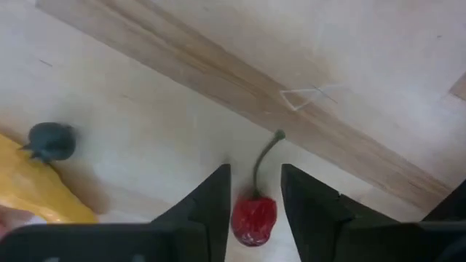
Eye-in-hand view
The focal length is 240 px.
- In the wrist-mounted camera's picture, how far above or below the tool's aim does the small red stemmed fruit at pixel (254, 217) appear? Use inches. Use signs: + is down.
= 0.7
